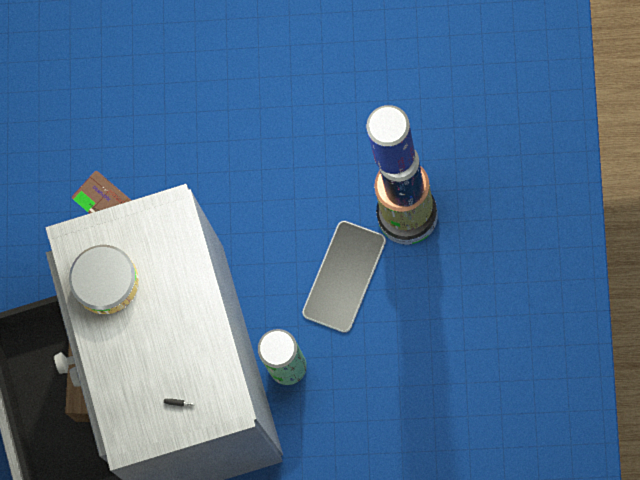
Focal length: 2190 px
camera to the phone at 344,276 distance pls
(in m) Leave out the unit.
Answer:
3.07
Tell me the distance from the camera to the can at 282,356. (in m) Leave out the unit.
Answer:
2.92
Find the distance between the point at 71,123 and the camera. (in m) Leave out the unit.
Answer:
3.18
